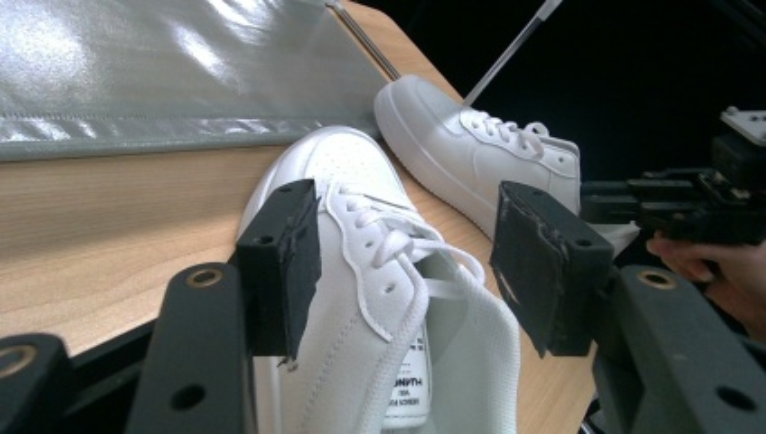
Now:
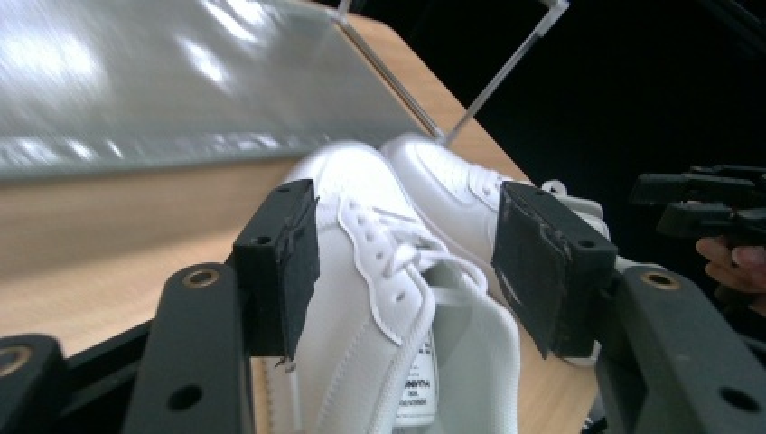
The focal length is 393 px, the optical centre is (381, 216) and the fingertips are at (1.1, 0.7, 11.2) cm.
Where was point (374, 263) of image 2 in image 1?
[363, 252]
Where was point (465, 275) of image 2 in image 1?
[461, 266]
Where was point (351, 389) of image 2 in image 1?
[335, 389]
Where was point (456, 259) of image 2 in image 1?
[452, 249]
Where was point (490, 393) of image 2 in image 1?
[487, 392]
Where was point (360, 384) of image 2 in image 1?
[345, 383]
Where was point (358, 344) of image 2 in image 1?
[344, 340]
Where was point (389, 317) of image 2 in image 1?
[377, 311]
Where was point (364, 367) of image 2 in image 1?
[349, 365]
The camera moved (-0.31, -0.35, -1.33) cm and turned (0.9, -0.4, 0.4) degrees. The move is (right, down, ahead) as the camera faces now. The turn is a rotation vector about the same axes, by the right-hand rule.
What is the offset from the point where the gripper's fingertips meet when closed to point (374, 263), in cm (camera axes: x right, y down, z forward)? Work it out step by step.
Same point in image 1: (363, 252)
Lens distortion: small
Corrected for the turn = (363, 252) rotated by (-0.9, 0.4, -0.4) degrees = (366, 258)
Shift in x = 366 - 374 = -8 px, too small to triangulate
Estimated depth ≈ 17.6 cm
Right of the camera = (x - centre x) * depth / focal length = (374 - 381) * 17.6 / 393 = -0.3 cm
Down from the camera = (y - centre y) * depth / focal length = (263 - 216) * 17.6 / 393 = 2.1 cm
From the fingertips = (right, down, depth) - fingertips = (-0.3, 2.1, 17.6) - (1.1, 0.7, 11.2) = (-1.4, 1.4, 6.4) cm
If I closed now, would that point be between the fingertips? no
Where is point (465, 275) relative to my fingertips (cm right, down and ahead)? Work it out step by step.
Same point in image 1: (461, 266)
Lens distortion: small
Corrected for the turn = (461, 266) rotated by (-0.9, 0.4, -0.4) degrees = (464, 272)
Shift in y = 272 - 275 = -3 px, too small to triangulate
Estimated depth ≈ 19.3 cm
Right of the camera = (x - centre x) * depth / focal length = (465 - 381) * 19.3 / 393 = 4.1 cm
Down from the camera = (y - centre y) * depth / focal length = (275 - 216) * 19.3 / 393 = 2.9 cm
From the fingertips = (right, down, depth) - fingertips = (4.1, 2.9, 19.3) - (1.1, 0.7, 11.2) = (3.0, 2.2, 8.1) cm
If I closed now, would that point be between the fingertips? no
